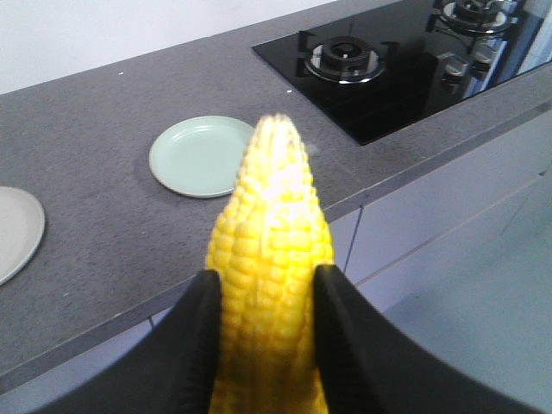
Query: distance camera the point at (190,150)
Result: 753 mm
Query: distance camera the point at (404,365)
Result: 73 mm
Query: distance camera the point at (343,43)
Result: 946 mm
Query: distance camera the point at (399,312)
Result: 1494 mm
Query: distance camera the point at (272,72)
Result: 937 mm
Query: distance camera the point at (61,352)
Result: 535 mm
